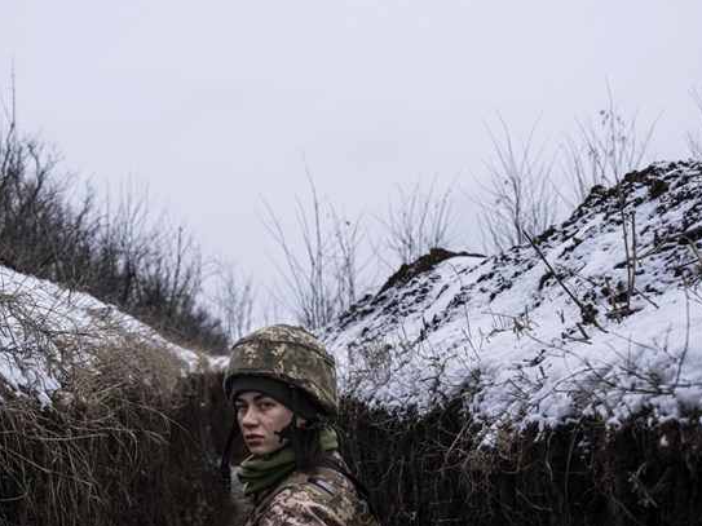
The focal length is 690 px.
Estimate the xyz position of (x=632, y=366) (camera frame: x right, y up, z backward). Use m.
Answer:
(1.01, -0.38, -2.57)

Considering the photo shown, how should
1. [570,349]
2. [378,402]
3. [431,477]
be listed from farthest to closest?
[378,402] > [431,477] > [570,349]

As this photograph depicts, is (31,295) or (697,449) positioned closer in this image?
(697,449)

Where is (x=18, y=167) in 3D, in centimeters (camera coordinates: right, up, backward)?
(-807, 232, -1625)

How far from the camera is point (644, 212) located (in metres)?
6.06

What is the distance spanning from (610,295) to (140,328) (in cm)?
540

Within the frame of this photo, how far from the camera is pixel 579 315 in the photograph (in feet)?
15.0

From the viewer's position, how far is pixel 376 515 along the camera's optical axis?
255cm

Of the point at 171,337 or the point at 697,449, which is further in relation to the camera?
the point at 171,337

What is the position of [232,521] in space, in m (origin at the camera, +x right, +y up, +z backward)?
(-1.65, -3.57, -9.24)

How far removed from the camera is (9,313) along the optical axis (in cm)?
345

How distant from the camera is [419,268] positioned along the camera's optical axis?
1249cm

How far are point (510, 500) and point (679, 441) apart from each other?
1035mm

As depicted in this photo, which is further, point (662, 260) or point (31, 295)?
point (662, 260)

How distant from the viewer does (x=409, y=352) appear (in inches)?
213

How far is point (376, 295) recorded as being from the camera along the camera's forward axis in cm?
1272

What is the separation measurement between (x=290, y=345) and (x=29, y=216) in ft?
49.5

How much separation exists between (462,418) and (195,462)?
6134 millimetres

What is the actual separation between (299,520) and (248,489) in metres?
0.39

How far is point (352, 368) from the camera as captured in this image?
7.00 m

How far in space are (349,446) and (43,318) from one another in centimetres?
189

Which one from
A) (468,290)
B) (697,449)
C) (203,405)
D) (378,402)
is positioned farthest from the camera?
(203,405)

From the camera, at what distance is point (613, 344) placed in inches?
124
